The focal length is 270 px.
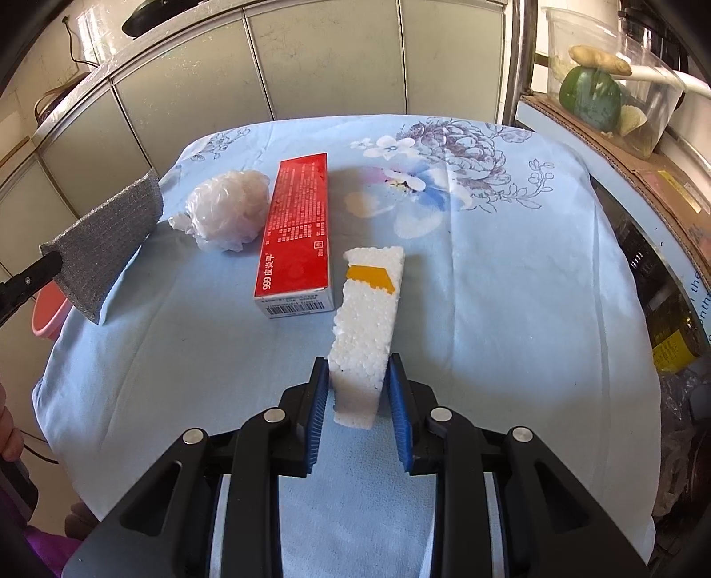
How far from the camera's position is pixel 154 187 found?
17.7 centimetres

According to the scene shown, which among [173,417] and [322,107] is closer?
[173,417]

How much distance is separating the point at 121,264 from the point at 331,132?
25.3 cm

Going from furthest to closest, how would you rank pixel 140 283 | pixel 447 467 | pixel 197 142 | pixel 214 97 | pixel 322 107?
pixel 322 107 > pixel 214 97 > pixel 197 142 > pixel 140 283 > pixel 447 467

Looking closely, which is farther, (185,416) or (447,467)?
(185,416)

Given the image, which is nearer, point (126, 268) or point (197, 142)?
point (126, 268)

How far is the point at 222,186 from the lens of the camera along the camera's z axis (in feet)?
0.478

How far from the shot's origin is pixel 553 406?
0.335ft

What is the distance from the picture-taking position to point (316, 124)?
0.277m

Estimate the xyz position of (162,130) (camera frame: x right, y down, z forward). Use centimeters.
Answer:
(-53.3, -45.0, 51.2)

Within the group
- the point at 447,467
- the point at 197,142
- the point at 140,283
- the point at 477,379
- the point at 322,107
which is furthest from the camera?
the point at 322,107

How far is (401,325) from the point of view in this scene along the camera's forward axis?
0.141m

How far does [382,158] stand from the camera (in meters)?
0.232

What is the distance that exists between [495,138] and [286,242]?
23.8 cm

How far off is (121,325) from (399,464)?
0.735 ft

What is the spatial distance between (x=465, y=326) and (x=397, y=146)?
194 millimetres

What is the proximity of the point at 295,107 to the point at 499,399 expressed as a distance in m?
0.787

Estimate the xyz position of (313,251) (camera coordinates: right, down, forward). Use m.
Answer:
(-0.023, -0.022, 0.145)

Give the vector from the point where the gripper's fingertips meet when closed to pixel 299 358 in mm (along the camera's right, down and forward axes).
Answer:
(-30, -3, 7)

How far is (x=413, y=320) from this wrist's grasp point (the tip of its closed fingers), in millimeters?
39

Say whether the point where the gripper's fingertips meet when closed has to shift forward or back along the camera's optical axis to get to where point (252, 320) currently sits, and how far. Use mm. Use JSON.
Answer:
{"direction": "forward", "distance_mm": 23}

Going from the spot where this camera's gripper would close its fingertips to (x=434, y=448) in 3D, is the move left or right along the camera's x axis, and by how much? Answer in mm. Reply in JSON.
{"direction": "right", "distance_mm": 21}

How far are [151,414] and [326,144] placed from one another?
0.285 metres

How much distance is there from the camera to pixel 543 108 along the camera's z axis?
23.9cm

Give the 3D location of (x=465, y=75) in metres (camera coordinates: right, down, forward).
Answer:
(0.350, -0.694, 0.613)

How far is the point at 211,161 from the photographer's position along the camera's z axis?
0.917ft

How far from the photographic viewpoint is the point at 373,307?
0.424 feet
